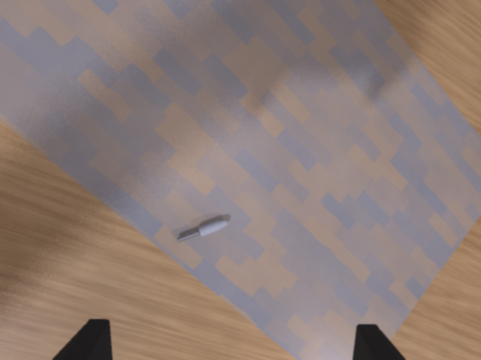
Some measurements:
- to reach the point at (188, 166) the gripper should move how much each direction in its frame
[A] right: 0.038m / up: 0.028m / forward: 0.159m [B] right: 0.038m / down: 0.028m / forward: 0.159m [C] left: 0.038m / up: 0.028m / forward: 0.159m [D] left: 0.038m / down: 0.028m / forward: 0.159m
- C
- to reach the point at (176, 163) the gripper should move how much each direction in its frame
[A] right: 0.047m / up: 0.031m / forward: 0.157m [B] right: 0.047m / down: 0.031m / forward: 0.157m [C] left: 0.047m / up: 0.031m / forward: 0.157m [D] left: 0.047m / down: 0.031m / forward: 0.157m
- C
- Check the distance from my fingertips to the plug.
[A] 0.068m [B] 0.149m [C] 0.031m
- B
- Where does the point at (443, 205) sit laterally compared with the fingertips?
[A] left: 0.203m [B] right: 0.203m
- B
